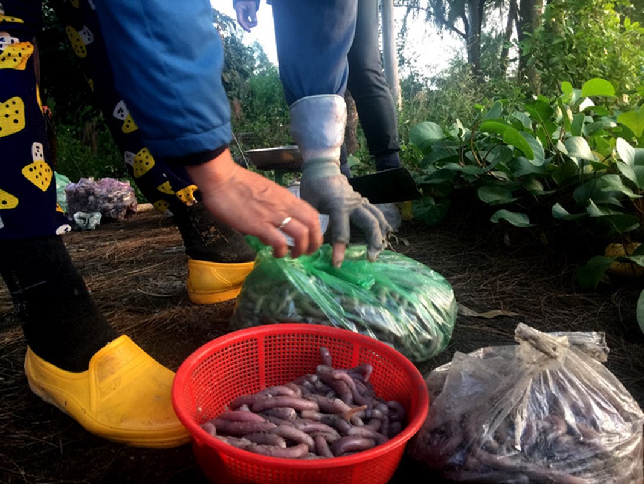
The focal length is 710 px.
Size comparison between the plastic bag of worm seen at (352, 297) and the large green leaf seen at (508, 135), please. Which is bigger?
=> The plastic bag of worm.
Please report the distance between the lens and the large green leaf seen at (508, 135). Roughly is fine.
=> 51 inches.
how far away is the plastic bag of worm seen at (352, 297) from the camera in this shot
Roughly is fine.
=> 38 inches.
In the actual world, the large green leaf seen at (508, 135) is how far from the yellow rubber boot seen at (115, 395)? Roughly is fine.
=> 32 inches.
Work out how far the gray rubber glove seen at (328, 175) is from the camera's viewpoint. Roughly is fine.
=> 34 inches.
